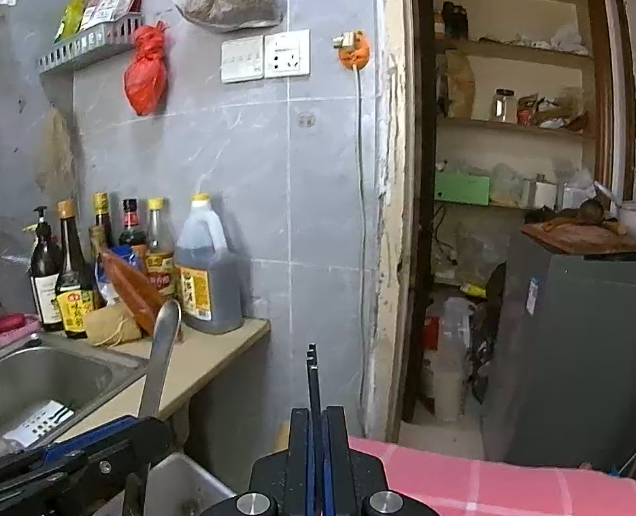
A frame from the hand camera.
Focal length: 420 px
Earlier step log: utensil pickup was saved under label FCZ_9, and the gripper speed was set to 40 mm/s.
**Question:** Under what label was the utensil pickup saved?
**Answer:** FCZ_9

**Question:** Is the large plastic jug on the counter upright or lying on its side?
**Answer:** The large plastic jug is standing upright.

**Question:** depth from camera for point (592, 77)
**Answer:** 148.9 centimeters, roughly.

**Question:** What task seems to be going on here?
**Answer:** A gripper seems to be handling a metal utensil in a kitchen, near the sink.

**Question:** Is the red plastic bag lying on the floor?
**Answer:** No, the red plastic bag is hanging on the wall.

